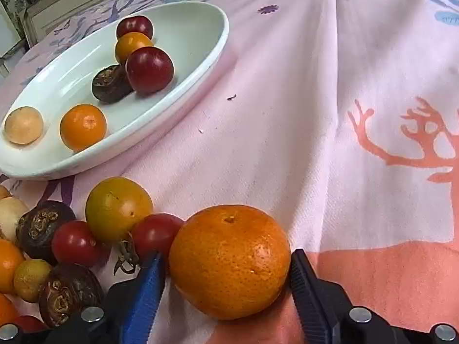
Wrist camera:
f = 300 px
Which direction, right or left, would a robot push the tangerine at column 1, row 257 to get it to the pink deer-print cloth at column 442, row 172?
Right.
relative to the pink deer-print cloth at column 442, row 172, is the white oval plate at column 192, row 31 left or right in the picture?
Left.
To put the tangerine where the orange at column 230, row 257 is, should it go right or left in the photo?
Right.
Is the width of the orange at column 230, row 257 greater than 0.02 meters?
Yes.
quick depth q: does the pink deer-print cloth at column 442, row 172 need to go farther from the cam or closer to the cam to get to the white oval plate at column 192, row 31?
Farther.
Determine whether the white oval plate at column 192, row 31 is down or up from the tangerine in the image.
Up.
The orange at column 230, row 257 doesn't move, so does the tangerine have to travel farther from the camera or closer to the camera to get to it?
Closer.
